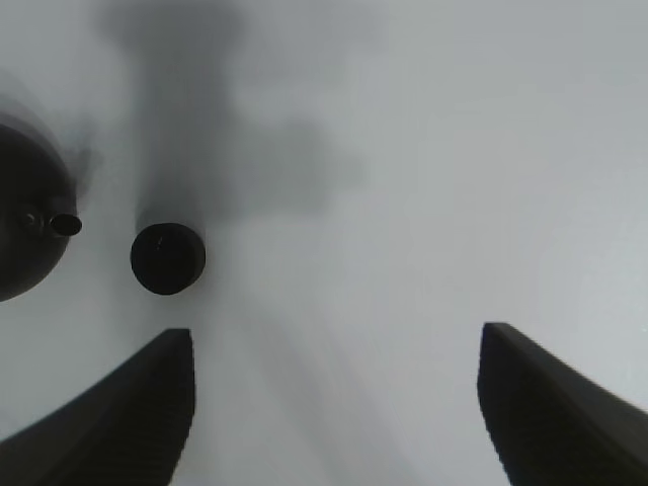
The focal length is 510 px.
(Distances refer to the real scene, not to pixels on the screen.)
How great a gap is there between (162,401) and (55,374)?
382 millimetres

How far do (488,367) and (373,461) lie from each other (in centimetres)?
29.8

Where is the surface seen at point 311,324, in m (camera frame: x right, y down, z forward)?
(-0.010, 0.073, 0.375)

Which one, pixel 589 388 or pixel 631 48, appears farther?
pixel 631 48

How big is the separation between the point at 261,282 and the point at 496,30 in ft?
0.773

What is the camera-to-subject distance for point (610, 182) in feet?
1.066

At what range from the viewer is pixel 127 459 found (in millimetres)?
86

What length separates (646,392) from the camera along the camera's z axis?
1.100 ft

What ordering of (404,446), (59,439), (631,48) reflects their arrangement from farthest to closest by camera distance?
(404,446) → (631,48) → (59,439)

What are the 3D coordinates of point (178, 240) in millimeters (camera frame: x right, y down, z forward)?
(-106, 11, 369)

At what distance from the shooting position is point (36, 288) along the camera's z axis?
41.8 cm

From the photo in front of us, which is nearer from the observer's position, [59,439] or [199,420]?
[59,439]

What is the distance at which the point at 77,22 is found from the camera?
0.386m

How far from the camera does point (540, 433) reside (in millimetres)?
90

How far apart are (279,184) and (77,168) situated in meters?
0.164

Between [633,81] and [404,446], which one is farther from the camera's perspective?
[404,446]

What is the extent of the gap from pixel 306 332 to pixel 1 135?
246mm

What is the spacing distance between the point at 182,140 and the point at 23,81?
5.50 inches

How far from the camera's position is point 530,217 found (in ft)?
1.105

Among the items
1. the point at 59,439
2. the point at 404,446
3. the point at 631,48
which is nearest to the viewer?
the point at 59,439

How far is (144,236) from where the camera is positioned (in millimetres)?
371

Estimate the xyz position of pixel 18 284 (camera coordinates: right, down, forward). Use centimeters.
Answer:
(-20.2, 3.9, 33.8)

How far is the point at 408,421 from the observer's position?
0.368m
